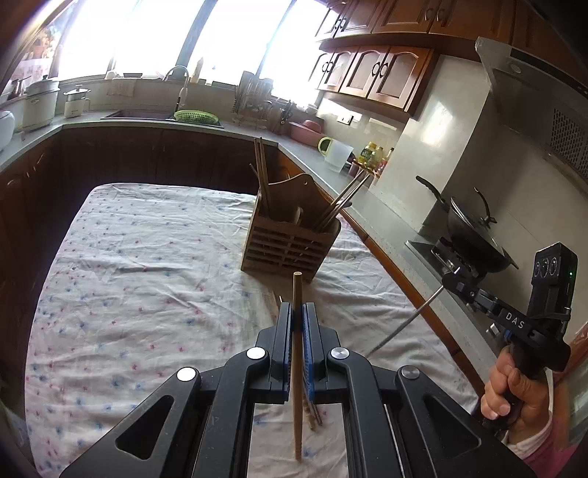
3D dist the spot at [241, 238] to the spot at [336, 172] - 1009 mm
the spot at [241, 238] depth - 528 mm
the spot at [367, 156] camera depth - 1441 mm
distance camera to the spot at [126, 185] - 514 mm
range to the spot at [128, 192] - 499 mm
farther item, the spot at [336, 172] vs the spot at [149, 211] - the spot at [336, 172]
the spot at [103, 195] depth value - 451 mm
the spot at [367, 156] to the spot at [128, 192] dist - 1411 mm
